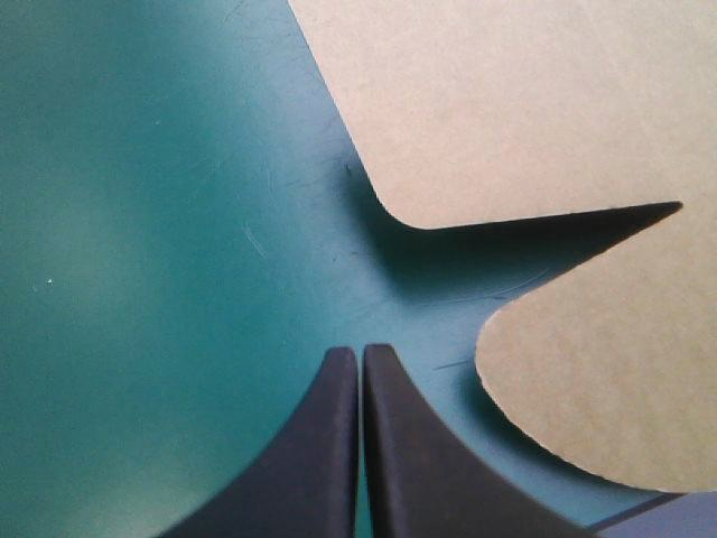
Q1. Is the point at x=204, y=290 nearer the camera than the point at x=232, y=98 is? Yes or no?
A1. yes

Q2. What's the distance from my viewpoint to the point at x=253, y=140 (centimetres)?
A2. 27 centimetres

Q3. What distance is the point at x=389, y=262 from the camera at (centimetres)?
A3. 24 centimetres

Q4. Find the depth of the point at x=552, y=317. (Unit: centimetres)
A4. 21 centimetres

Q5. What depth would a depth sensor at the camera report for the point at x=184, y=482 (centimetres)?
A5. 22 centimetres

